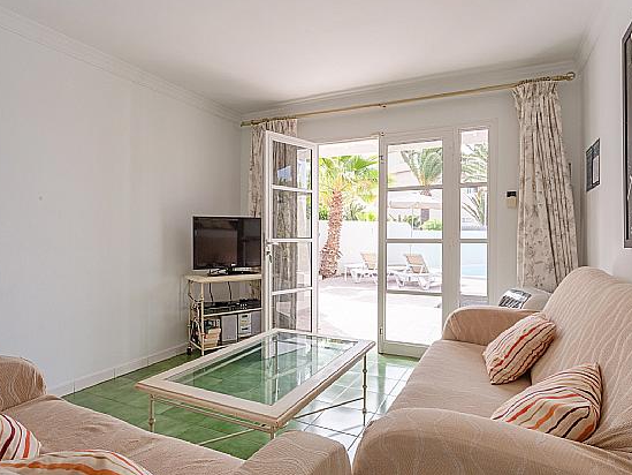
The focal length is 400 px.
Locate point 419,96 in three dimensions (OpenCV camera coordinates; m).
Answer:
(0.97, -1.32, 3.75)

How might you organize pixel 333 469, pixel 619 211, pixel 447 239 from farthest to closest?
pixel 447 239 → pixel 619 211 → pixel 333 469

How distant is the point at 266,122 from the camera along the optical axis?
14.6 feet

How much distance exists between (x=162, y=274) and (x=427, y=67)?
120 inches

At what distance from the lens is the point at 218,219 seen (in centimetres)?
402

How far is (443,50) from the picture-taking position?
122 inches

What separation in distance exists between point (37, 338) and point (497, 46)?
395cm

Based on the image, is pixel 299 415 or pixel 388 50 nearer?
pixel 299 415

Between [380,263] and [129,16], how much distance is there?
9.34ft

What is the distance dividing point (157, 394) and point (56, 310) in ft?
5.06

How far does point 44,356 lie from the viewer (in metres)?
2.84

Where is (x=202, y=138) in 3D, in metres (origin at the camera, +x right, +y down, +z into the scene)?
(-1.20, -1.03, 4.25)

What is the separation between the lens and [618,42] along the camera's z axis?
215 cm

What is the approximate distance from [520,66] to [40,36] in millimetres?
3659

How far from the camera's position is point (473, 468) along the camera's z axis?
886 millimetres

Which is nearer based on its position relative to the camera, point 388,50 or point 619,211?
point 619,211

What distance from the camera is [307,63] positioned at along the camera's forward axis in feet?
11.1

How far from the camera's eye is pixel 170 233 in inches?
154

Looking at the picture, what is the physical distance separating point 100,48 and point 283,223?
210 cm

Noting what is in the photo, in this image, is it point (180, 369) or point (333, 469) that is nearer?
point (333, 469)

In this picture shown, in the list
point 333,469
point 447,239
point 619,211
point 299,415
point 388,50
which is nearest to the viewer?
point 333,469

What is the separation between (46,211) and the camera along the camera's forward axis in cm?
286

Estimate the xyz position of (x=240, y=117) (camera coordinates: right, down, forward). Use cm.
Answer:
(-89, -141, 475)
